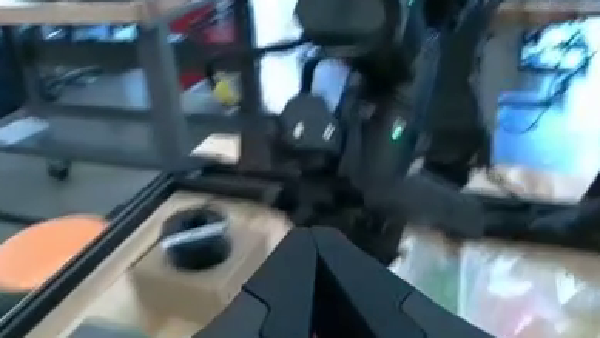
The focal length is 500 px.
the surface at [45, 130] z-depth - 208.8 cm
real distance the surface at [90, 81] to the surface at [119, 306] - 358.9 cm
depth difference (the surface at [90, 81] farther than the surface at [505, 131]) - 98.4 cm
the surface at [329, 156] camera depth - 29.4 cm
distance from camera to the surface at [119, 306] - 51.0 cm
measured depth of the surface at [181, 195] - 69.8 cm
the surface at [164, 263] distance from viewpoint - 49.0 cm
est. distance the surface at [181, 195] to the surface at [505, 131] - 239.2 cm
